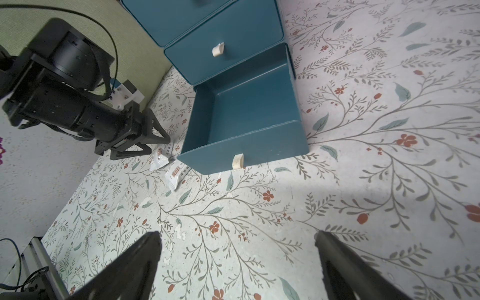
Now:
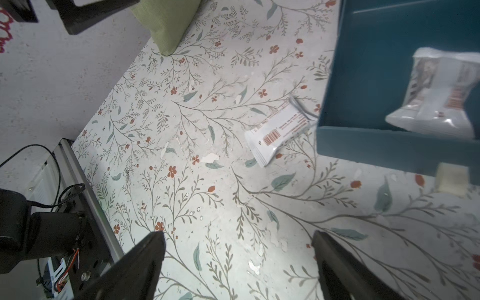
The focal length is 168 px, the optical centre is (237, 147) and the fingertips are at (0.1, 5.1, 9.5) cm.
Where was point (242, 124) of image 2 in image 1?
[165, 171]
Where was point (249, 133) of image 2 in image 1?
[166, 174]
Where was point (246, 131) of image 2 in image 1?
[165, 174]
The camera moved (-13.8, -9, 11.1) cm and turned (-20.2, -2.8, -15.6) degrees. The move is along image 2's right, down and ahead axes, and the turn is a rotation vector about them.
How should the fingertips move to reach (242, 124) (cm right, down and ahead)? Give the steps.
Match in image 1: (165, 171)
Lens distortion: small
With the camera's turn undone = (165, 171) rotated by (20.2, 2.8, 15.6) degrees = (177, 92)
Shift in x = 177 − 242 = -65 px
Pixels from centre = 177 − 237 = -60 px
Depth = (focal length × move right − pixels from centre × move ahead) ÷ shift = (168 × (-13.8) − (-60) × 11.1) ÷ (-65) = (-2318.4 − (-666)) ÷ (-65) = -1652.4 ÷ (-65) = 25.4 cm
Right of the camera ≈ 0.7 cm
Down from the camera ≈ -3.1 cm
Offset = (right, down, depth) − fingertips = (0.7, -3.1, 25.4) − (0.1, 5.1, 9.5) = (0.6, -8.2, 15.9) cm
If I closed now, would that point be between the fingertips? no
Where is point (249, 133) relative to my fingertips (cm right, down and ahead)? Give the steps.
Match in image 1: (166, 174)
Lens distortion: small
With the camera's turn undone = (166, 174) rotated by (20.2, 2.8, 15.6) degrees = (177, 96)
Shift in x = 177 − 249 = -72 px
Pixels from centre = 177 − 237 = -60 px
Depth = (focal length × move right − pixels from centre × move ahead) ÷ shift = (168 × (-13.8) − (-60) × 11.1) ÷ (-72) = (-2318.4 − (-666)) ÷ (-72) = -1652.4 ÷ (-72) = 23.0 cm
Right of the camera ≈ 1.5 cm
Down from the camera ≈ -1.7 cm
Offset = (right, down, depth) − fingertips = (1.5, -1.7, 23.0) − (0.1, 5.1, 9.5) = (1.4, -6.8, 13.5) cm
If I closed now, would that point be between the fingertips? no
